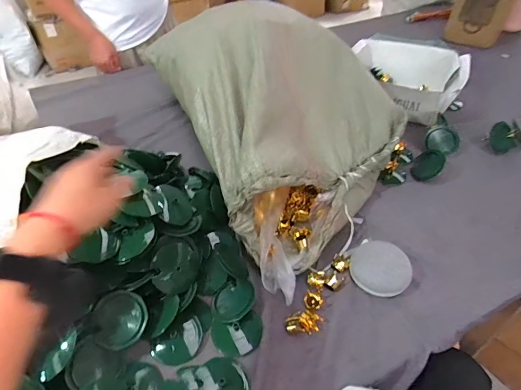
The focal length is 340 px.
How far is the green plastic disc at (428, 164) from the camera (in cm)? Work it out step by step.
Edge pixels: (411, 167), (444, 167)
Real size ≈ 7.2 cm
Size in the image = 444 − 411 = 33 px
Distance from the camera = focal length × real size ÷ size in the image = 340 × 7.2 ÷ 33 = 74.2 cm
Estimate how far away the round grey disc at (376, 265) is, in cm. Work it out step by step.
Edge pixels: (349, 268), (412, 268)
Real size ≈ 10.3 cm
Size in the image = 412 − 349 = 63 px
Distance from the camera = focal length × real size ÷ size in the image = 340 × 10.3 ÷ 63 = 55.6 cm
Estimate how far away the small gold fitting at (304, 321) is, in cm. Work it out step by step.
Edge pixels: (285, 322), (323, 321)
Real size ≈ 5.7 cm
Size in the image = √((323 − 285)² + (322 − 321)²) = 38 px
Distance from the camera = focal length × real size ÷ size in the image = 340 × 5.7 ÷ 38 = 51.0 cm
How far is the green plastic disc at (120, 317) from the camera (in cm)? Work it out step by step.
Edge pixels: (120, 290), (120, 350)
Real size ≈ 8.6 cm
Size in the image = 350 − 290 = 60 px
Distance from the camera = focal length × real size ÷ size in the image = 340 × 8.6 ÷ 60 = 48.7 cm
